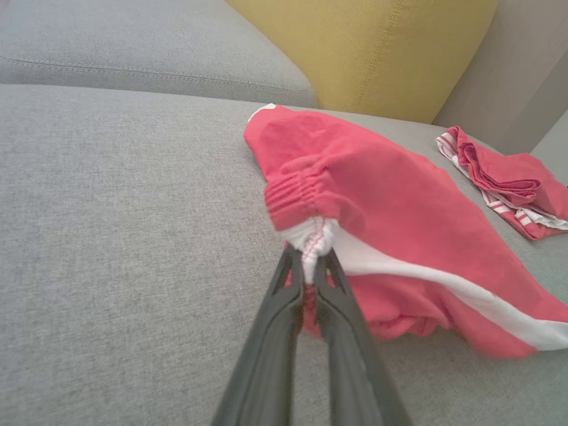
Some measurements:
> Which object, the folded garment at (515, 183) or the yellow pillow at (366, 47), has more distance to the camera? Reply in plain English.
Seen from the camera, of the folded garment at (515, 183) and the yellow pillow at (366, 47) the further one is the yellow pillow.
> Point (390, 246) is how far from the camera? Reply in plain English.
The depth at point (390, 246) is 12.6 cm.
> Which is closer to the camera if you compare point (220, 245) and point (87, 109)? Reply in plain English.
Out of point (220, 245) and point (87, 109), closest to the camera is point (220, 245).
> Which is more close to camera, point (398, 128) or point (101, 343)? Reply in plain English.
Point (398, 128) and point (101, 343) differ in depth, and the closer of them is point (101, 343).
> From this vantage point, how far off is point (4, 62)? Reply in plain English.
The camera is separated from point (4, 62) by 39.8 cm.
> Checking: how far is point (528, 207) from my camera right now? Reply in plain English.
Seen from the camera, point (528, 207) lies at a depth of 30.5 cm.
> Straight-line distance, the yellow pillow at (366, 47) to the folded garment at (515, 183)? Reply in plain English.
In the real scene, the yellow pillow at (366, 47) and the folded garment at (515, 183) are separated by 40.2 cm, point to point.
